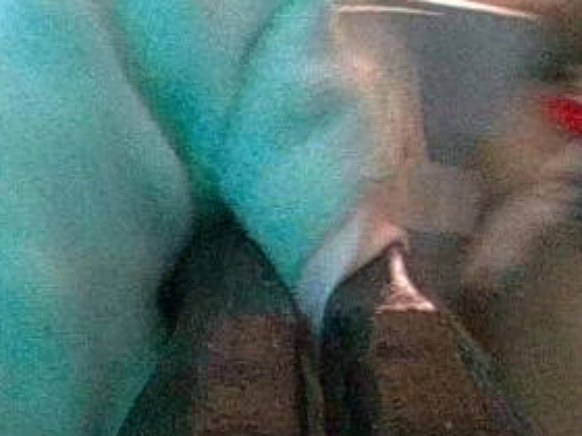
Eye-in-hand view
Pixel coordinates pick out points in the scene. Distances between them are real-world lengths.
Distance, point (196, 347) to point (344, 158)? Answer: 2.6 cm
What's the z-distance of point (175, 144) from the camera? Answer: 9.0 cm
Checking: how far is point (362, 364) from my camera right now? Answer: 7.1 cm
